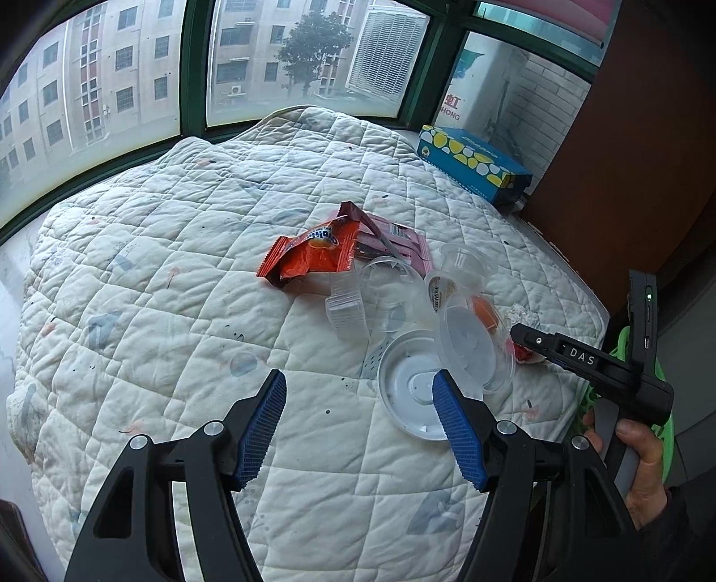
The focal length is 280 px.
Operator: What distance is point (342, 496) from the camera at?
Robot: Approximately 15.9 cm
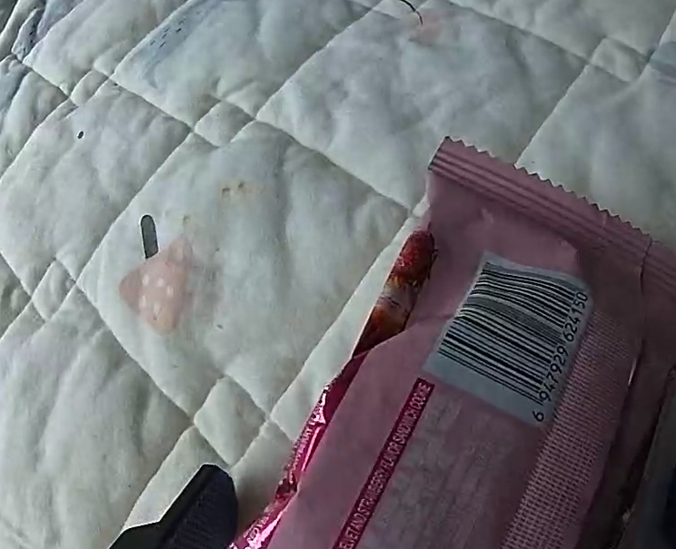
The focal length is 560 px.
Operator: What distance is point (410, 346) from the camera at?
Robot: Approximately 9.4 cm
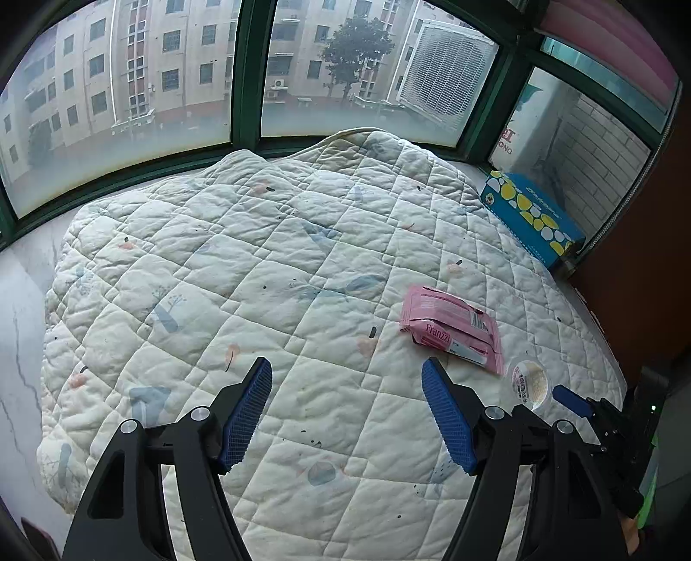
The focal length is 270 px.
Operator: What distance is point (476, 400) from the camera at?
Robot: Approximately 8.1 cm
